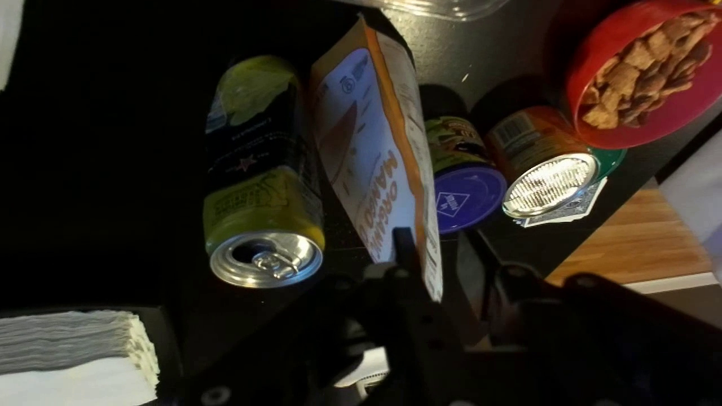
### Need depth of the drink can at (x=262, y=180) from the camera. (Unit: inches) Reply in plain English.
The depth of the drink can at (x=262, y=180) is 8.0 in.

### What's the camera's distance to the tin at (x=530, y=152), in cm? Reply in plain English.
The depth of the tin at (x=530, y=152) is 33.3 cm.

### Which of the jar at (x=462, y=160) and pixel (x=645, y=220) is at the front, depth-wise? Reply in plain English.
Weighing the jar at (x=462, y=160) against pixel (x=645, y=220) for camera distance, the nearer is the jar at (x=462, y=160).

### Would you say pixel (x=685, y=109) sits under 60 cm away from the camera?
yes

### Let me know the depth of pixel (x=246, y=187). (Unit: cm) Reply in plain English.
Pixel (x=246, y=187) lies at roughly 20.2 cm from the camera.

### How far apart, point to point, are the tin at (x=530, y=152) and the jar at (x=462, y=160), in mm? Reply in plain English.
The direct distance between the tin at (x=530, y=152) and the jar at (x=462, y=160) works out to 66 mm.

